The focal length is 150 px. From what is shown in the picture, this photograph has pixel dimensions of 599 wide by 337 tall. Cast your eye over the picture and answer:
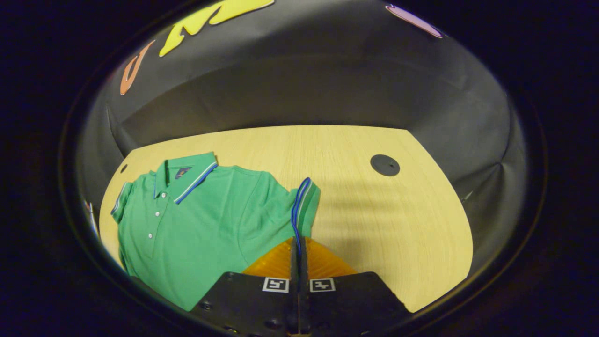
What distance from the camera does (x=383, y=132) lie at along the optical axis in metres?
0.277

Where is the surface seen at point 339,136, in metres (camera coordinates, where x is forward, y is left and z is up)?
(0.272, -0.081, 0.100)

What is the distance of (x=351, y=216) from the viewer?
0.166 metres

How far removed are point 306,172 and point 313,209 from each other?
0.222ft

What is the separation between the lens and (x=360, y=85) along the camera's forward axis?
0.696 ft

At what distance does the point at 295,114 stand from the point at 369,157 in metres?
0.174

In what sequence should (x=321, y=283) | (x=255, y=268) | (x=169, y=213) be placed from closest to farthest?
(x=321, y=283) < (x=255, y=268) < (x=169, y=213)

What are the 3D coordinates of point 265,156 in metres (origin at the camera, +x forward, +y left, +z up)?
(0.245, 0.051, 0.049)

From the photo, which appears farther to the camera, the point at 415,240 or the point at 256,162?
the point at 256,162

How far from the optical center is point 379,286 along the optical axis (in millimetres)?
53

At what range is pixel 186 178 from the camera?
8.44 inches

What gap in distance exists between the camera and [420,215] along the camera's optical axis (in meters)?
0.152

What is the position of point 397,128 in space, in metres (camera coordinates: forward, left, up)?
(0.284, -0.238, 0.147)

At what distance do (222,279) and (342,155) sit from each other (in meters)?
0.238

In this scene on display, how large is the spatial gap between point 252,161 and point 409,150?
298 millimetres

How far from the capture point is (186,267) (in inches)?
4.66

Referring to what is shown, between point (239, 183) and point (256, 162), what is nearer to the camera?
point (239, 183)

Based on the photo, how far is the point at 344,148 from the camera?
247 millimetres

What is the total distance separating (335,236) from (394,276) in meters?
0.094

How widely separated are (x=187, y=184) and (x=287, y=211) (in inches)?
6.79

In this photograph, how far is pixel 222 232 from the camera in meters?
0.155

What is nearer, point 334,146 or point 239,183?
point 239,183

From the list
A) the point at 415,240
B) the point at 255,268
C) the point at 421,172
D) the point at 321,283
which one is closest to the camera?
the point at 321,283
